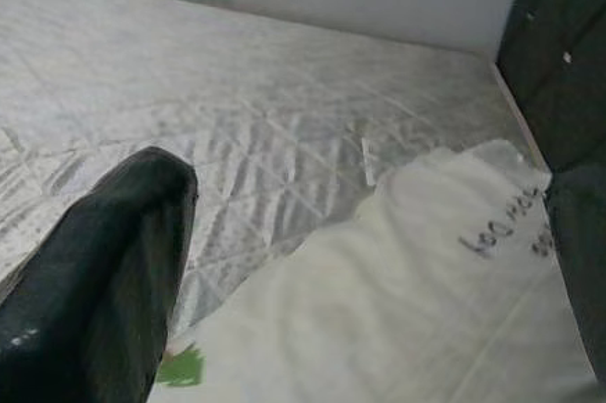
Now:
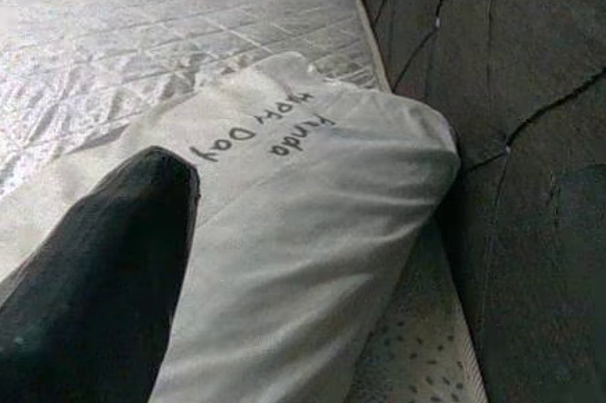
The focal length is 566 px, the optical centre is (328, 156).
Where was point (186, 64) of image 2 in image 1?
[351, 128]
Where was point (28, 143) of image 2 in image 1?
[230, 197]
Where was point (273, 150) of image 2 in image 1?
[534, 249]
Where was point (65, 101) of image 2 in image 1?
[253, 157]
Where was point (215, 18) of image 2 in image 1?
[367, 83]
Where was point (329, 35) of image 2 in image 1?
[478, 110]
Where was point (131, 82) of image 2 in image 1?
[306, 143]
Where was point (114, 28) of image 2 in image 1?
[279, 85]
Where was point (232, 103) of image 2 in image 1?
[471, 192]
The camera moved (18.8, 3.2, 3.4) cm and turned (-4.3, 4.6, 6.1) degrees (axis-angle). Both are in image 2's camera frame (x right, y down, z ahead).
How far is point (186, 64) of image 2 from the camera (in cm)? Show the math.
Same point in image 1: (351, 128)
Lens distortion: small
Without the rotation = (351, 128) rotated by (4.3, -4.6, -6.1) degrees = (300, 85)
Parallax in x = 300 - 186 = 114 px
Pixels from centre = 300 - 328 = -28 px
Depth = (focal length * move right - pixels from centre * move ahead) / parallax = (566 * 18.8 - (-28) * 3.4) / 114 = (10640.8 - (-95.2)) / 114 = 10736 / 114 = 94.2 cm
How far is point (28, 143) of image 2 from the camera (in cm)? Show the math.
Same point in image 1: (230, 197)
Lens distortion: small
Without the rotation = (230, 197) rotated by (4.3, -4.6, -6.1) degrees = (186, 168)
Parallax in x = 186 - 28 = 158 px
Pixels from centre = 186 - 328 = -142 px
Depth = (focal length * move right - pixels from centre * move ahead) / parallax = (566 * 18.8 - (-142) * 3.4) / 158 = (10640.8 - (-482.8)) / 158 = 11123.6 / 158 = 70.4 cm
